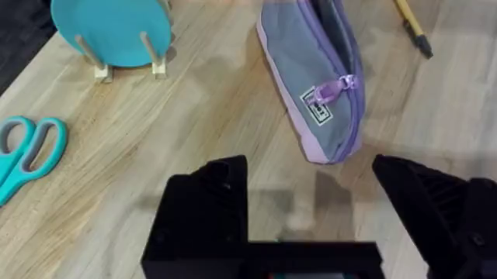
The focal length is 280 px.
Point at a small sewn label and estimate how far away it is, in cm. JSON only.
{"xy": [318, 109], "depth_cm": 29.7}
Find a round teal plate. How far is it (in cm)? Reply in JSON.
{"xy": [109, 22], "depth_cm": 29.5}
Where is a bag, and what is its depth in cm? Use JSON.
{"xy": [304, 30], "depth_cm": 27.8}
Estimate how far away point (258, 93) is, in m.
0.361
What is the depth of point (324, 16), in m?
0.290
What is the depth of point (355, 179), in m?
0.336
